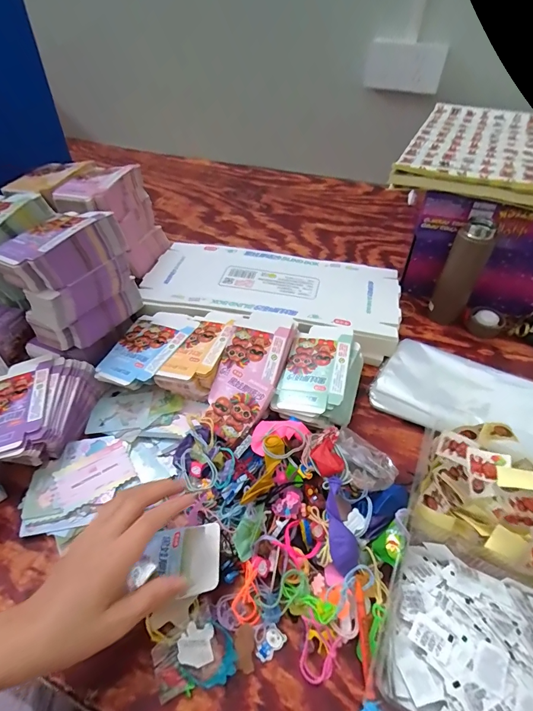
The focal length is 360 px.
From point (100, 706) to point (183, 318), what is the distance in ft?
1.51

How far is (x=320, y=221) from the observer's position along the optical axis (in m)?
0.94

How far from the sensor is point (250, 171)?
1.12 m

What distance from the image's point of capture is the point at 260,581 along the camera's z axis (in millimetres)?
383

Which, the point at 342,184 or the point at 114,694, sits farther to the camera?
the point at 342,184

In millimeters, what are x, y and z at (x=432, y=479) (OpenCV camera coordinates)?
(194, 144, 422)

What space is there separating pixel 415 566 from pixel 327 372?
24.0cm

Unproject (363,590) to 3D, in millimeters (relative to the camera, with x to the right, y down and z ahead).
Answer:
(98, 238, 365)

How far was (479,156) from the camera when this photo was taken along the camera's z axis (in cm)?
61.5

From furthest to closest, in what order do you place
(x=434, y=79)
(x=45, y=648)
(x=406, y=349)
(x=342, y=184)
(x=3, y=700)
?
1. (x=342, y=184)
2. (x=434, y=79)
3. (x=406, y=349)
4. (x=3, y=700)
5. (x=45, y=648)

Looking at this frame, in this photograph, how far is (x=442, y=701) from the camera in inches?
11.46

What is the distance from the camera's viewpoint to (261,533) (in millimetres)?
388

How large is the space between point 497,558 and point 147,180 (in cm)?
109.7

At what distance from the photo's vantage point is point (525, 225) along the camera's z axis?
1.848ft

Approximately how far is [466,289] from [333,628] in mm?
537

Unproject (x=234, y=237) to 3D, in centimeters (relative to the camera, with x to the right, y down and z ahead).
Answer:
(-7.7, -28.7, 87.5)

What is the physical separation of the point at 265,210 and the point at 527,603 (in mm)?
911

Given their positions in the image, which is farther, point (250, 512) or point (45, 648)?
point (250, 512)

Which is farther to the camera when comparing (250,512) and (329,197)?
(329,197)

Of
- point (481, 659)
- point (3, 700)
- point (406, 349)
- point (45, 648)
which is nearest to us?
point (45, 648)

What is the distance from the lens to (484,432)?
42.5 cm

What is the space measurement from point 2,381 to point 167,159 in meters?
1.05

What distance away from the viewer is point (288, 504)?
0.40 metres
